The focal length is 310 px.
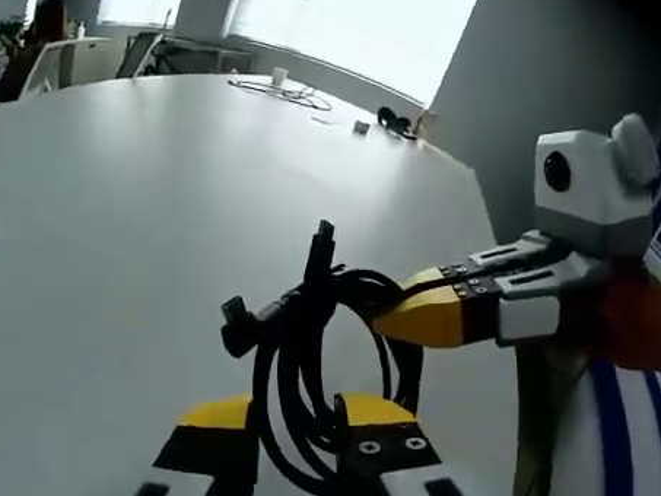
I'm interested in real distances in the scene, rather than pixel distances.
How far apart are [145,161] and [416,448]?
0.468m

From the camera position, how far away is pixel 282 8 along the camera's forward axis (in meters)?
1.830

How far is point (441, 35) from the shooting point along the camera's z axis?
5.196 ft

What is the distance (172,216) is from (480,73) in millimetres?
1974

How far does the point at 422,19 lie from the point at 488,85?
0.616 m

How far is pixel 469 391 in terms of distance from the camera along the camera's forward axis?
0.278 m

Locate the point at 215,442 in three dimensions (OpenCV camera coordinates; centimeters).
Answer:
(-3.1, 5.5, 6.9)

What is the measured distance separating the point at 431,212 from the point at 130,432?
633 millimetres

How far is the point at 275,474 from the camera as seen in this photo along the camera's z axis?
0.157 metres

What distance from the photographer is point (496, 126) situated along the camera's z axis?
5.381 ft

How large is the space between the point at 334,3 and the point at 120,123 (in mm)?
2030

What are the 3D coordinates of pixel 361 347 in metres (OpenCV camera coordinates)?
(0.030, 0.092, 0.275)

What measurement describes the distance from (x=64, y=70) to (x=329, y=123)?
117.87 inches

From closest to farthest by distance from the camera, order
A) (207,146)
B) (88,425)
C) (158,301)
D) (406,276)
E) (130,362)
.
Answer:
(88,425) → (130,362) → (158,301) → (406,276) → (207,146)

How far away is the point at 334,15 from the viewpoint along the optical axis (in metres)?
1.757

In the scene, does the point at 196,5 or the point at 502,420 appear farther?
the point at 196,5

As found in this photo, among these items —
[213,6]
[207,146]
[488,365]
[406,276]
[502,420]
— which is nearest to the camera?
[502,420]

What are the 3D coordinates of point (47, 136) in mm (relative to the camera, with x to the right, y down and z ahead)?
(-482, -206, 336)

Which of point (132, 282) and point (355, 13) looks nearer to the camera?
point (132, 282)

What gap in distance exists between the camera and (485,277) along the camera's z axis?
153mm

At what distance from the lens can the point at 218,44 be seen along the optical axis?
6.666ft

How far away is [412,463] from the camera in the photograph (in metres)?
0.063
